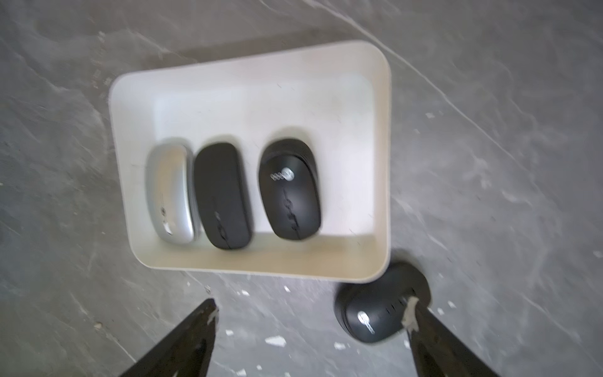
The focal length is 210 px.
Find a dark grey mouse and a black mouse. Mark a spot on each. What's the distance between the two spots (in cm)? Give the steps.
Dark grey mouse: pixel (371, 304), depth ≈ 20.5 cm
Black mouse: pixel (287, 178), depth ≈ 20.0 cm
Offset across the image ≈ 13.9 cm
Depth offset = 20.5 − 20.0 = 0.5 cm
Distance = √(offset across the image² + depth offset²) = √(13.9² + 0.5²) = 13.9 cm
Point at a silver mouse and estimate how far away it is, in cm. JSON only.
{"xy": [168, 179], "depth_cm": 24.0}
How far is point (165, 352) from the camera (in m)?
0.065
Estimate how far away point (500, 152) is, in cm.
19.2
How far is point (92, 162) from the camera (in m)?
0.284
